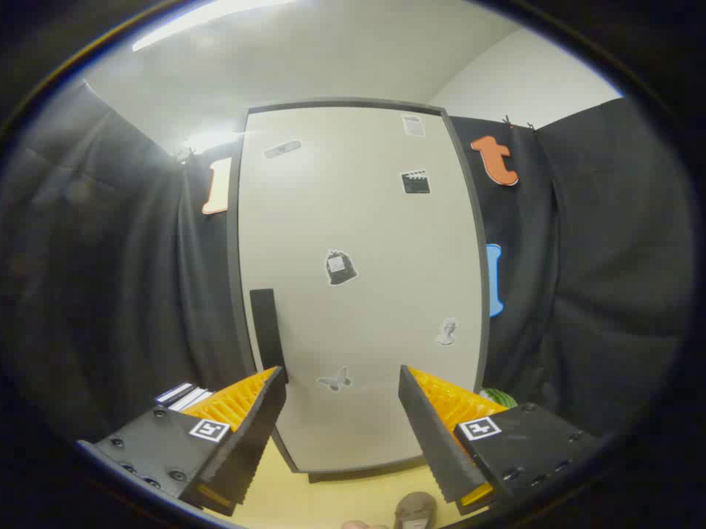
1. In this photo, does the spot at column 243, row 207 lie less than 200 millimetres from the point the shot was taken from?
No.
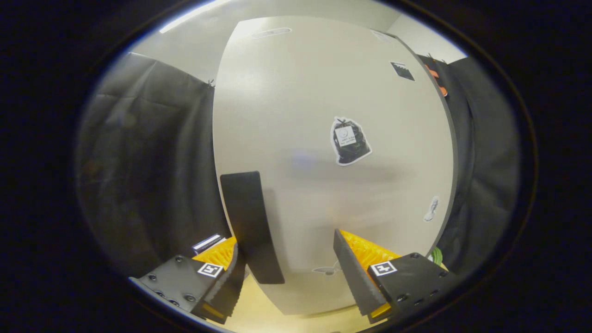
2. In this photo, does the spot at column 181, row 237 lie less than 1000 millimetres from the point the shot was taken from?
Yes.
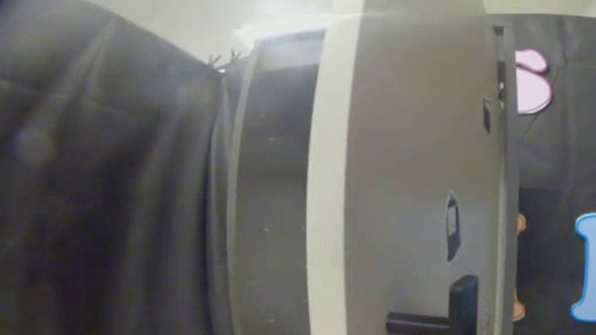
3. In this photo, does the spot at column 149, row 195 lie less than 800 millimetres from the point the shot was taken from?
No.
